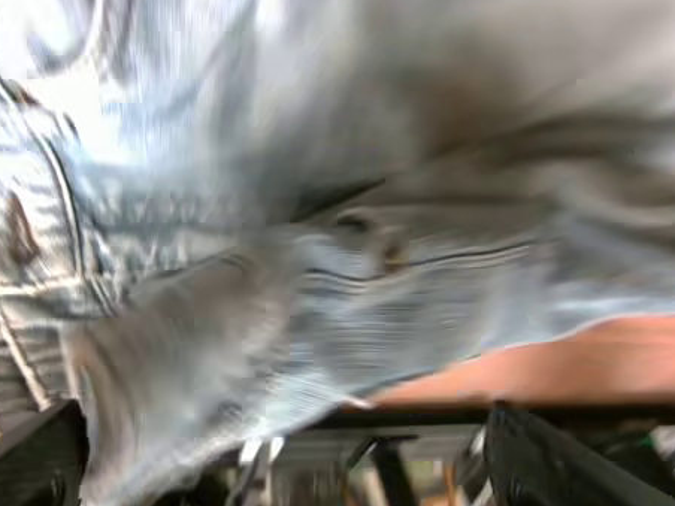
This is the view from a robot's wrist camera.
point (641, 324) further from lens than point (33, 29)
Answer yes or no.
Yes
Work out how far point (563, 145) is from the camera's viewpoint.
23.4 centimeters
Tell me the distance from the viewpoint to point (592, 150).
23.8 centimeters
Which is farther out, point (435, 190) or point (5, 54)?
Point (435, 190)
